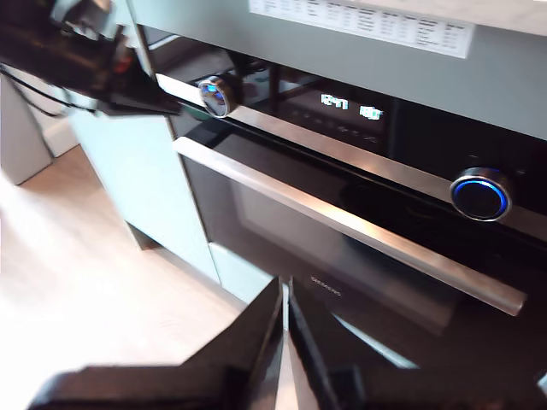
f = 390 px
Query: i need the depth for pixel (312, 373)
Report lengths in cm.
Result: About 8.4 cm
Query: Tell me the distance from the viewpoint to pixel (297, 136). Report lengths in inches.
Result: About 22.1 in
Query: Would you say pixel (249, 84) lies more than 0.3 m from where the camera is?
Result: Yes
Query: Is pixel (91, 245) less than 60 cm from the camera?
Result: No
